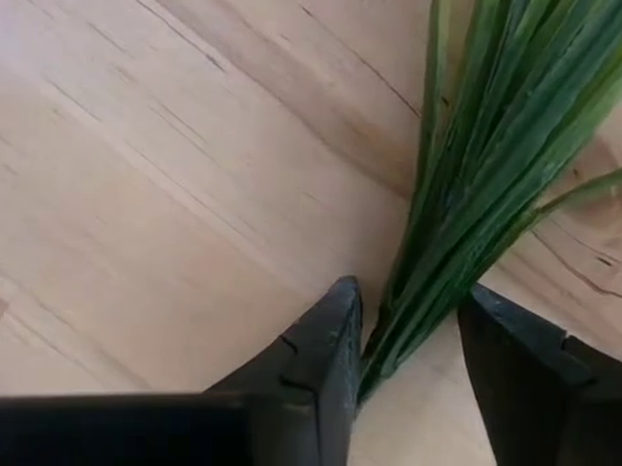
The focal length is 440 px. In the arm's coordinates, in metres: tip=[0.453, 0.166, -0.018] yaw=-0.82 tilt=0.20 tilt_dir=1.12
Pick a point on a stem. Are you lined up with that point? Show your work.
Stem: at (405, 321)
Where the gripper would land: (416, 295)
Error right in the image: about -0.003 m
Error up in the image: about -0.002 m
Image right, in the arm's axes = (cos(yaw), sin(yaw)) = (cos(-0.82), sin(-0.82)) = (0.682, -0.731)
Image up, in the arm's axes = (-sin(yaw), cos(yaw)) = (0.731, 0.682)
Move = error right * image right + error up * image up = -0.003 * (0.682, -0.731) + (-0.002) * (0.731, 0.682) = (-0.004, 0.001) m
Goal = tip + move = (0.453, 0.166) + (-0.004, 0.001) = (0.449, 0.167) m
Length of the move = sqrt((-0.004)^2 + 0.001^2) = 0.004 m
Lined up (within 0.02 m)? 0.004 < 0.02, so yes
